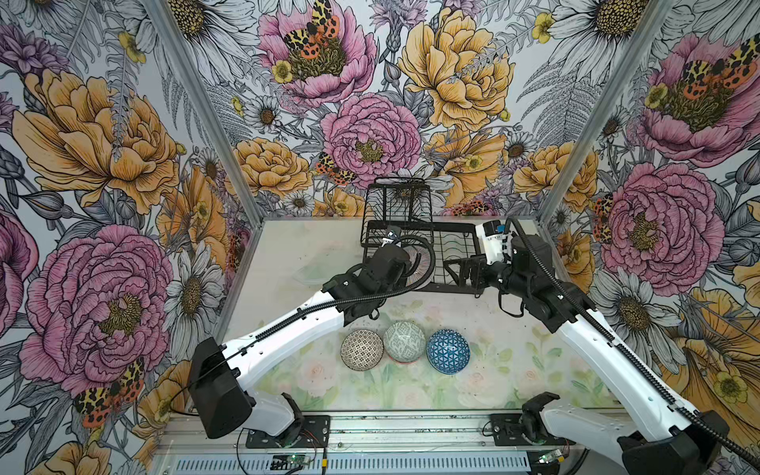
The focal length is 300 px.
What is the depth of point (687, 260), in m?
0.681
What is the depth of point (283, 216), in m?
1.276
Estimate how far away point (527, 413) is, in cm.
67.8
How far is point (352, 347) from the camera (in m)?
0.875
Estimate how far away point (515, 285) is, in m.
0.590
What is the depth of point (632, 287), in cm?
83.3
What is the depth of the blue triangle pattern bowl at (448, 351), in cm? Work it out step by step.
Edges: (432, 367), (464, 335)
Real size ≈ 12.7 cm
Size in pixels = √((464 − 432)² + (367 − 335)²) = 45 px
Distance from the camera = focal length × real size ÷ size in pixels = 300 × 12.7 ÷ 45 = 84.7 cm
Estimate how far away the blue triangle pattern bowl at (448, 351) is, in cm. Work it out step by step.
Edges: (432, 335), (464, 367)
Real size ≈ 11.9 cm
Size in pixels = √((464 − 432)² + (367 − 335)²) = 45 px
Distance from the camera = focal length × real size ÷ size in pixels = 300 × 11.9 ÷ 45 = 79.3 cm
